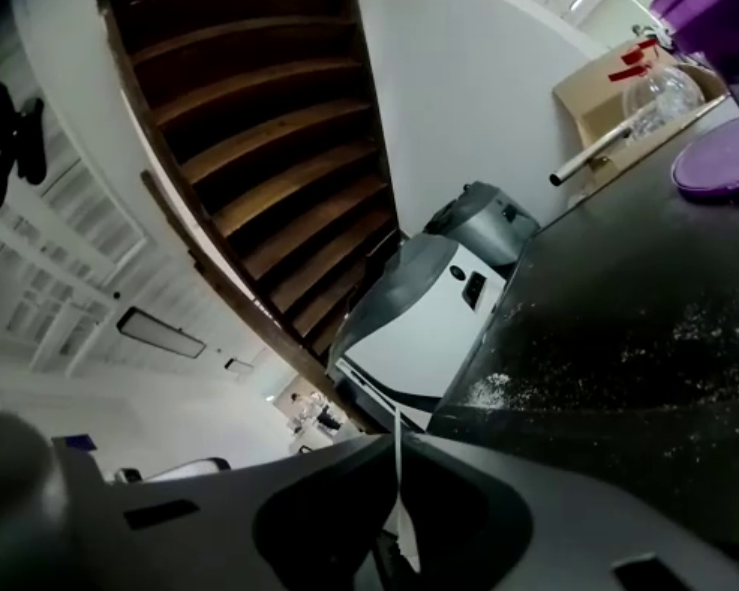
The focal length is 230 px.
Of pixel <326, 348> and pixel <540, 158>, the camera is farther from pixel <326, 348>.
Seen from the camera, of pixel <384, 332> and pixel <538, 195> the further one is pixel <538, 195>.
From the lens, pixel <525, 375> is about 19.1 centimetres away.
